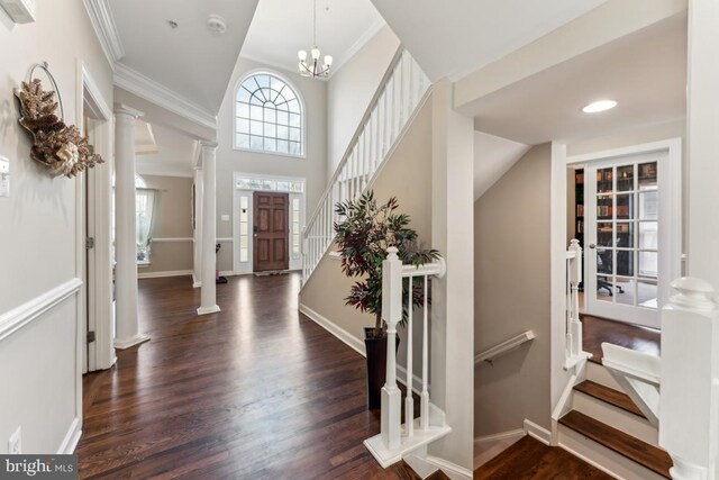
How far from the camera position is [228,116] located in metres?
6.84

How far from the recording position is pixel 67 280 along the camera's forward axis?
5.29 feet

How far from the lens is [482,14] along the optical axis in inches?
55.9

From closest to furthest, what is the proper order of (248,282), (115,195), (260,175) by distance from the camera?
(115,195) < (248,282) < (260,175)

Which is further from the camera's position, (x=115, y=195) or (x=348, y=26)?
(x=348, y=26)

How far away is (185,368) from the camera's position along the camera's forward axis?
2469mm

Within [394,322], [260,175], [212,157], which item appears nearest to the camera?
[394,322]

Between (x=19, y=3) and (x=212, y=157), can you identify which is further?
(x=212, y=157)

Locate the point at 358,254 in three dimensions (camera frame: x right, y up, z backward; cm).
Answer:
(0, -9, -202)

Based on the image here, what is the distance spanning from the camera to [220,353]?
2744mm

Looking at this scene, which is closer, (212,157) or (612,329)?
(612,329)

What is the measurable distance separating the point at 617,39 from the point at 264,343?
3.12 m

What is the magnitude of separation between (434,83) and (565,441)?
2707 mm

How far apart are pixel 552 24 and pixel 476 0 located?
0.34m

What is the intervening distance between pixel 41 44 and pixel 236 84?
6.40 m

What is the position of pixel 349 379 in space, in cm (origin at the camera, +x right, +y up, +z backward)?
(-7, -105, -236)

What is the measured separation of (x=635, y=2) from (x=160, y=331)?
13.7 ft

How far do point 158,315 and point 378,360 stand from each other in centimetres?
316

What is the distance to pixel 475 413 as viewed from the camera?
312 centimetres

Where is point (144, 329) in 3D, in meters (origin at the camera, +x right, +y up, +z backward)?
(-2.28, -0.95, -3.31)

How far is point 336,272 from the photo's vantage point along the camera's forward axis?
10.7 feet

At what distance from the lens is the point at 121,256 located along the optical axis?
9.29ft

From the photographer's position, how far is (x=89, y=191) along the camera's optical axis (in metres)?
2.37
